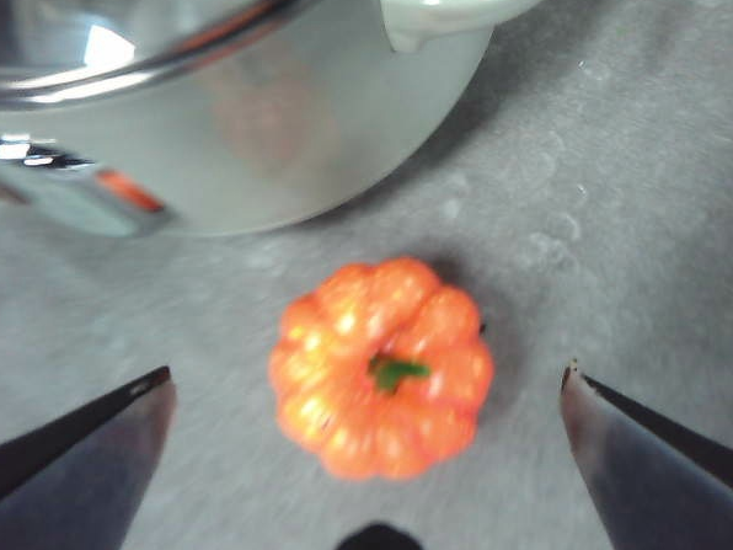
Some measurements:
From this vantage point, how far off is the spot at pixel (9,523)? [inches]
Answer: 3.0
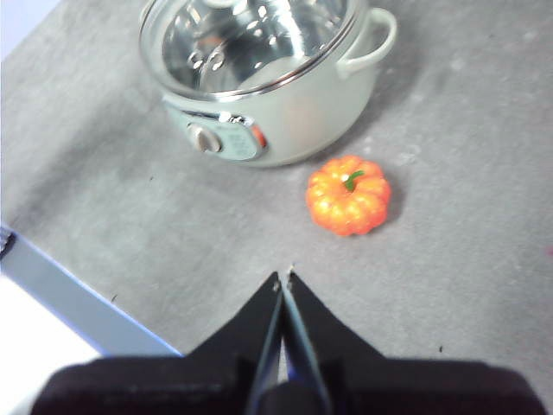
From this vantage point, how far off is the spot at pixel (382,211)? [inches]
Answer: 14.6
